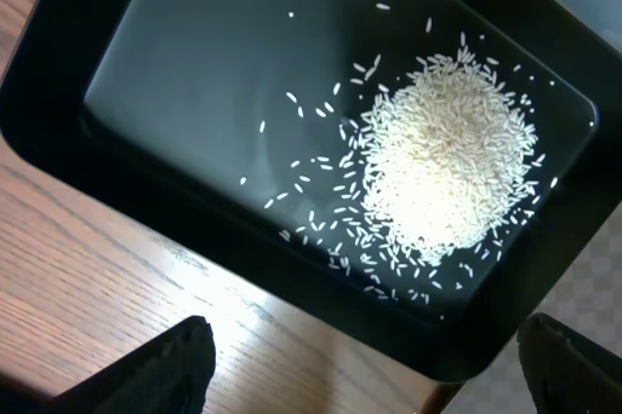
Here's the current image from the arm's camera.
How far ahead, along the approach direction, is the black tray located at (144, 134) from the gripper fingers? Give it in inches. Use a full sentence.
For the fingertips to be even with the black tray located at (144, 134), the arm must advance 5.2 in.

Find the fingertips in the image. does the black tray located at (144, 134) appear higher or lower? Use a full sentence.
The black tray located at (144, 134) is higher in the image.

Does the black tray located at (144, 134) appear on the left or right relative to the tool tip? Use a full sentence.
The black tray located at (144, 134) is positioned to the gripper's left.

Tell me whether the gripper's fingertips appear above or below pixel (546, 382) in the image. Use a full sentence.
In the image, the gripper's fingertips are above pixel (546, 382).

